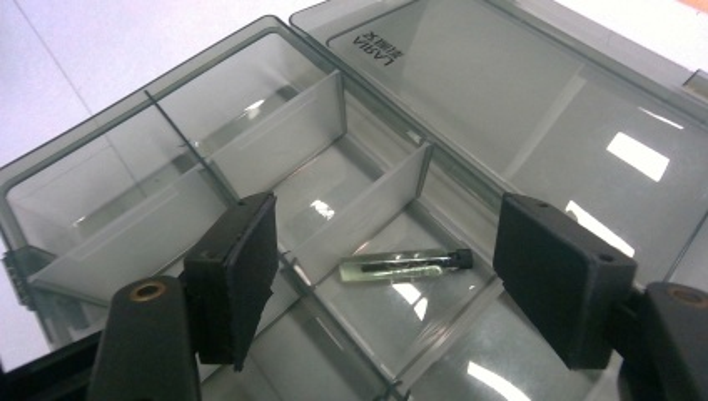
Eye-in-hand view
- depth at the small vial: 5.7 inches.
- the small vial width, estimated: 0.4 inches.
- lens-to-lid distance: 6.9 inches.
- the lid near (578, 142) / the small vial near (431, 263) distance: 3.9 inches.
